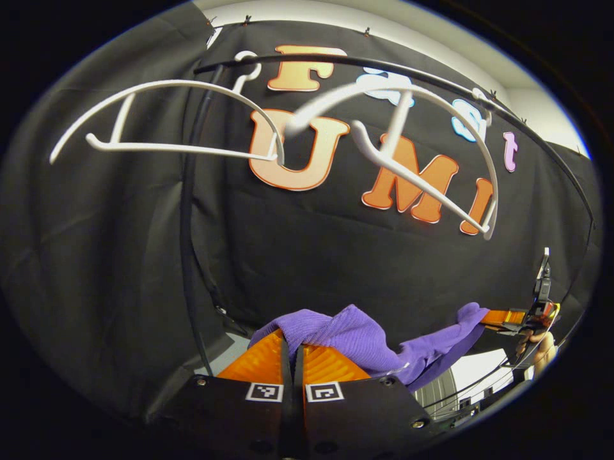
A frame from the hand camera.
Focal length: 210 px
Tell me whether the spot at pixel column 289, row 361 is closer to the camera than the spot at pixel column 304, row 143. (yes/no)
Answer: yes
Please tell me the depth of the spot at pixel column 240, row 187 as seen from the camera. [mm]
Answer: 732
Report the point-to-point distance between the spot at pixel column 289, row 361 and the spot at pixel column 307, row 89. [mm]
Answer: 731
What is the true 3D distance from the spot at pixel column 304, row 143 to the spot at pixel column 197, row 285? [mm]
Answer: 776
